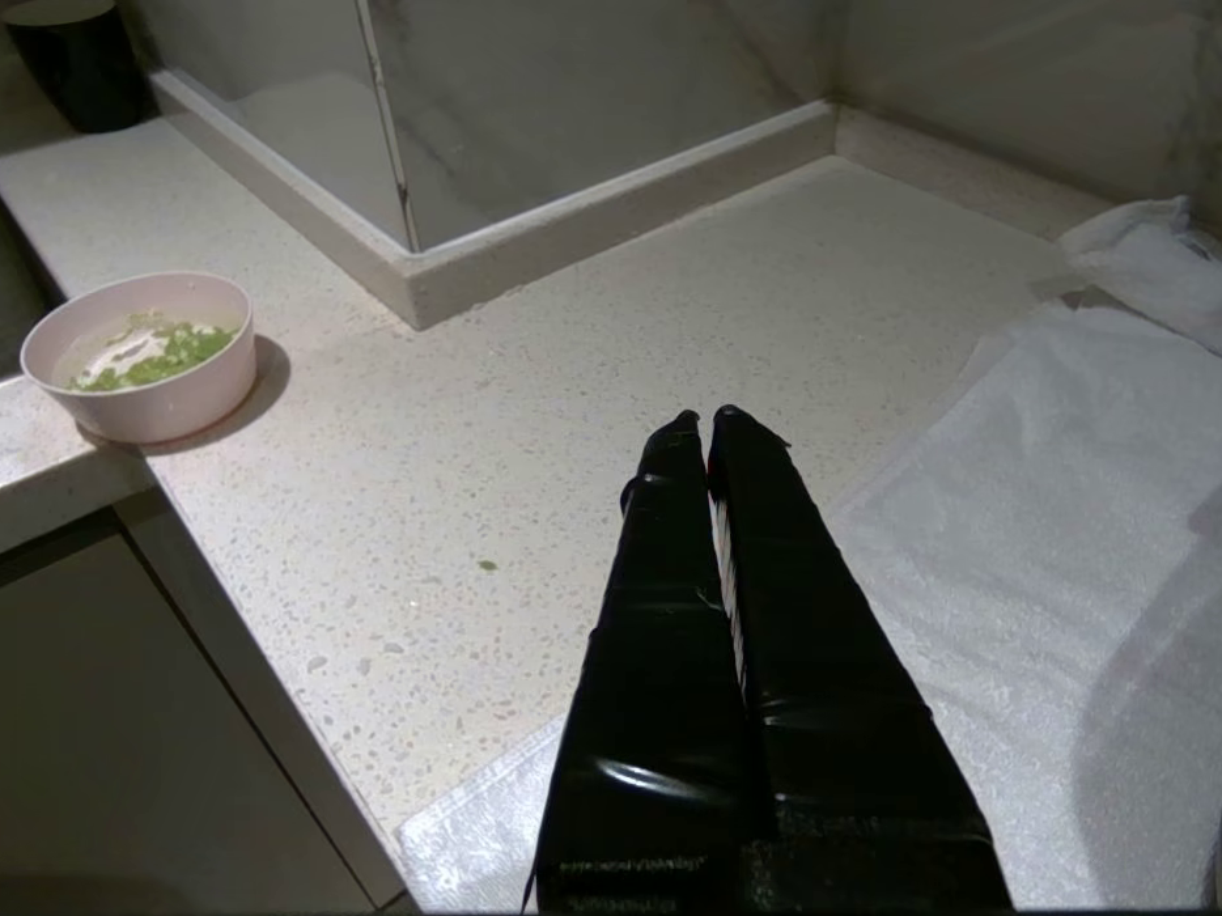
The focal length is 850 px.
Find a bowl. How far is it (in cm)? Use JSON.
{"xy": [148, 414], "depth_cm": 42.8}
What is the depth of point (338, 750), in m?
0.322
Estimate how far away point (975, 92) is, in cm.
59.5
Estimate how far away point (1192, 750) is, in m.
0.309
